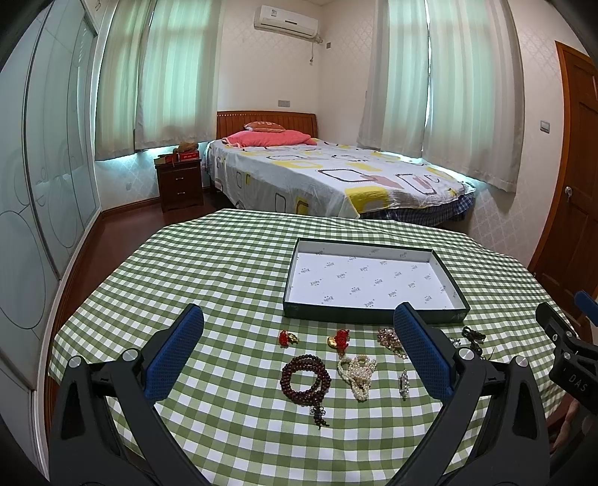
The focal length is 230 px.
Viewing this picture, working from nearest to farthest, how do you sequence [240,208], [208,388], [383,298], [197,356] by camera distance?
[208,388], [197,356], [383,298], [240,208]

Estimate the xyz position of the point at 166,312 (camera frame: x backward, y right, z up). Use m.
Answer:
(-0.331, -0.225, -0.120)

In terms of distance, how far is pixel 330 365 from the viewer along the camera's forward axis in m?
0.275

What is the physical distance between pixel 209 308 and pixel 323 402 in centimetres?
23.4

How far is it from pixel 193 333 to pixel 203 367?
0.214 metres

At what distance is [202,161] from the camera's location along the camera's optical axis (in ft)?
7.316

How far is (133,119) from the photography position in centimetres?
158.3

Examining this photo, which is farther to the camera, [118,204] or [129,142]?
[118,204]

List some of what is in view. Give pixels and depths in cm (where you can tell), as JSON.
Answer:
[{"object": "pearl string", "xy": [357, 370]}, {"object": "shallow dark-green box", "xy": [374, 316], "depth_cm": 32.9}, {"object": "dark nightstand", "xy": [179, 183], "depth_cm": 195.8}, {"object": "dark wooden bead bracelet", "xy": [305, 378]}, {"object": "bed", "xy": [329, 176], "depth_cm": 93.0}]

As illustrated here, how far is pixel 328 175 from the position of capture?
943mm

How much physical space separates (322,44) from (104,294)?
349.0 centimetres

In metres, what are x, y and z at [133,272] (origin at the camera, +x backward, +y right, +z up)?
(-0.412, -0.366, -0.069)

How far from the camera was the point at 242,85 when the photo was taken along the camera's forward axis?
2.172m

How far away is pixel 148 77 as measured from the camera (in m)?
1.437

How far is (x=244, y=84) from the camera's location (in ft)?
7.183

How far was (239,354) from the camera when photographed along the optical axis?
0.281 m

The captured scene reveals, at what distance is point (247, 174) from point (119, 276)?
108.1cm

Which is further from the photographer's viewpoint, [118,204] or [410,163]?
[118,204]
